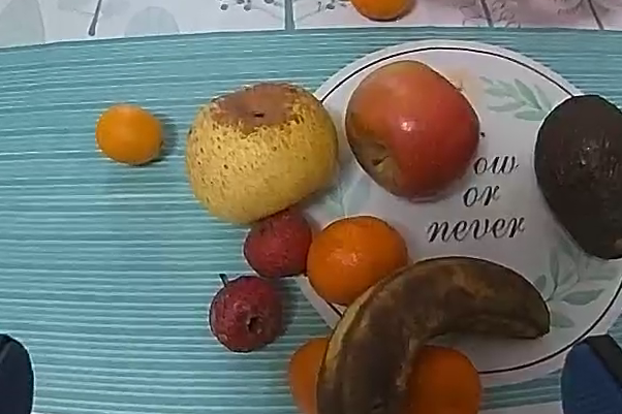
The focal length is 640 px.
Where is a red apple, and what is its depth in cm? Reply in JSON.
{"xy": [413, 129], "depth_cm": 28.3}
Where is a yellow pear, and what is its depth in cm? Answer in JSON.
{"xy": [260, 152], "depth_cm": 27.3}
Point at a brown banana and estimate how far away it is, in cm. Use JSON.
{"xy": [413, 341], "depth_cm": 23.6}
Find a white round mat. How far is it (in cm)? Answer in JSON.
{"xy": [511, 103], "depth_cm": 35.5}
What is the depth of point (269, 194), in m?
0.28
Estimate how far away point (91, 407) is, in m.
0.28
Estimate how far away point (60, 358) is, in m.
0.29
